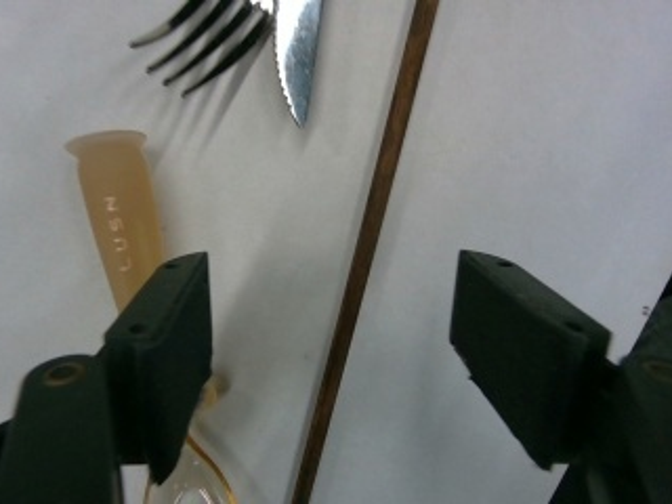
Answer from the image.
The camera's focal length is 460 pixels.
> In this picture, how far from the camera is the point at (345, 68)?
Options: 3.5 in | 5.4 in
5.4 in
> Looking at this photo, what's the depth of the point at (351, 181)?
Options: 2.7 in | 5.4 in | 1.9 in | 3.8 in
5.4 in
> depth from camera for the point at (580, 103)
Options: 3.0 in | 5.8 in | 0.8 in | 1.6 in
5.8 in
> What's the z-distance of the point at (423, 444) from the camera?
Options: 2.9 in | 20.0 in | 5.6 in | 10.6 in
5.6 in
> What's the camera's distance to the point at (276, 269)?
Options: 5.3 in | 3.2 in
5.3 in
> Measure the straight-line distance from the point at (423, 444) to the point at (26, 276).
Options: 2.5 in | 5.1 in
5.1 in
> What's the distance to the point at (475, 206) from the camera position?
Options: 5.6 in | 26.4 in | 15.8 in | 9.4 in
5.6 in
